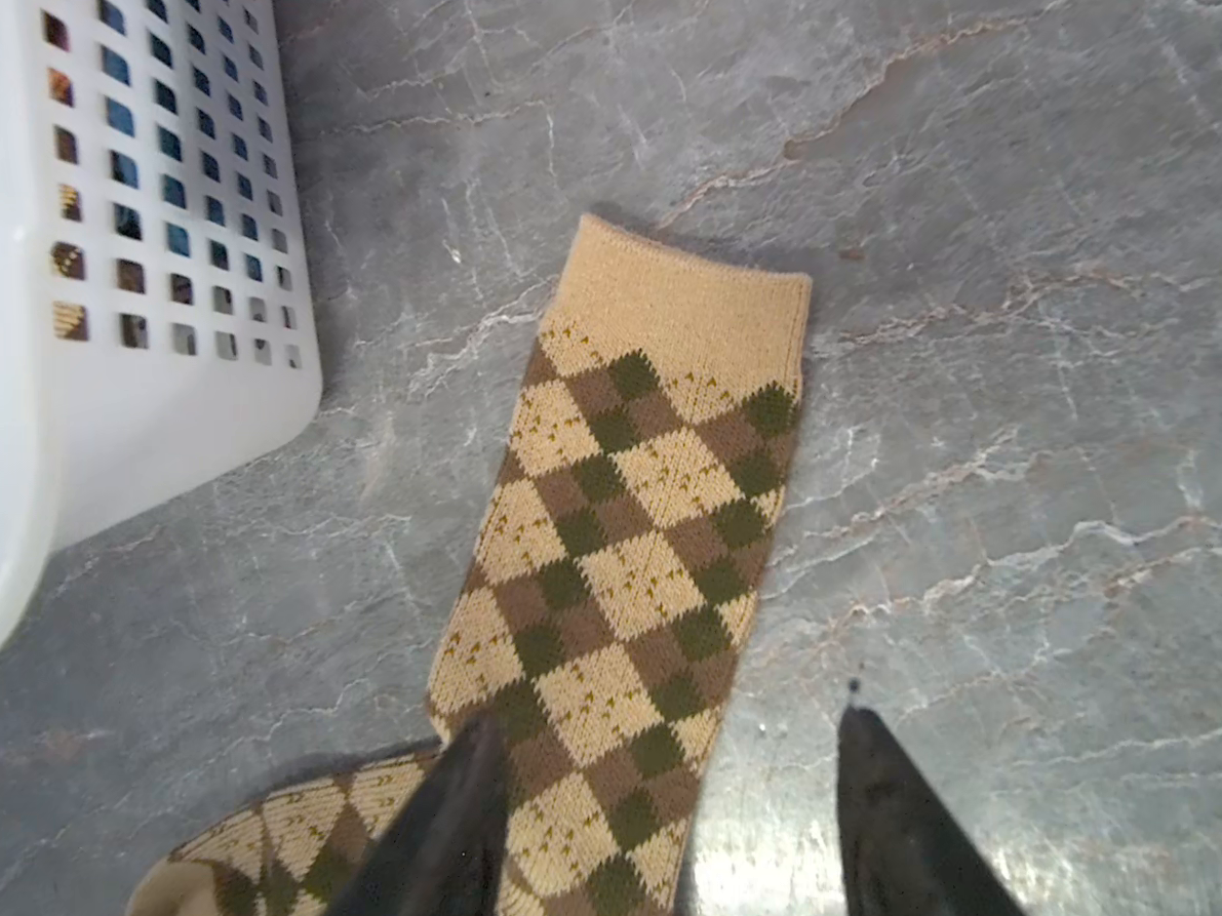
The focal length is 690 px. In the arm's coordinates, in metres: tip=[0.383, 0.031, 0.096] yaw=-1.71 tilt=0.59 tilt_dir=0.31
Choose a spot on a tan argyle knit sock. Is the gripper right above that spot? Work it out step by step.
Tan argyle knit sock: at (602, 618)
Where the gripper would land: (760, 603)
Offset right in the picture ≈ -0.041 m
Offset up in the picture ≈ -0.007 m
Picture right, in the arm's axes = (cos(yaw), sin(yaw)) = (cos(-1.71), sin(-1.71)) = (-0.139, -0.990)
Picture up, in the arm's axes = (-sin(yaw), cos(yaw)) = (0.990, -0.139)
Move = offset right · picture right + offset up · picture up = -0.041 · (-0.139, -0.990) + (-0.007) · (0.990, -0.139) = (-0.001, 0.042) m
Goal = tip + move = (0.383, 0.031) + (-0.001, 0.042) = (0.382, 0.073) m
Length of the move = √((-0.001)² + 0.042²) = 0.042 m
Lined up (within 0.02 m)? 0.042 ≥ 0.02, so no
